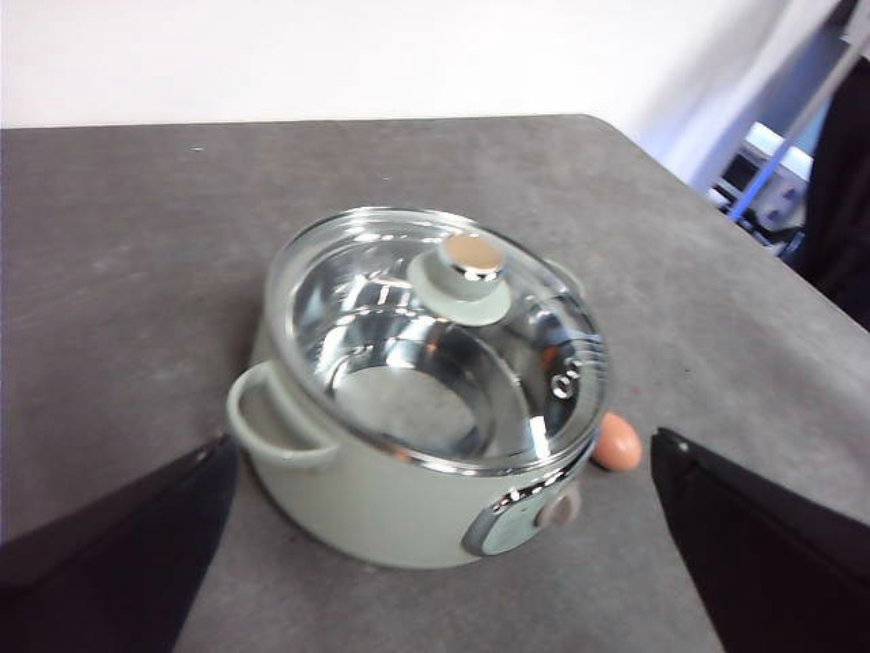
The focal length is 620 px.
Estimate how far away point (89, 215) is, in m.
0.578
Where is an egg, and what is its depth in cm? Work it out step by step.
Position in the image: (617, 452)
Edge pixels: (612, 469), (627, 422)
Size in the image = √((627 - 612)² + (469 - 422)²) = 49 px
Actual size ≈ 4.3 cm
Distance from the camera = focal length × actual size / size in the image = 620 × 4.3 / 49 = 54.4 cm
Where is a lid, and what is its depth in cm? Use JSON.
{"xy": [445, 346], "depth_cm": 53.6}
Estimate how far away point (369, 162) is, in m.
0.798
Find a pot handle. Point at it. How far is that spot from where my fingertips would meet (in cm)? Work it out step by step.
Where the fingertips would meet: pixel (444, 451), depth ≈ 13.3 cm
Pot handle: pixel (261, 374), depth ≈ 36.1 cm
Forward = object depth - fingertip depth = 36.1 - 13.3 = 22.8 cm
Right of the fingertips ≈ -10.7 cm
Down from the fingertips ≈ 0.1 cm
Total distance = √(forward² + right² + down²) = √(22.8² + (-10.7)² + 0.1²) = 25.2 cm
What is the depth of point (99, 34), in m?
0.619
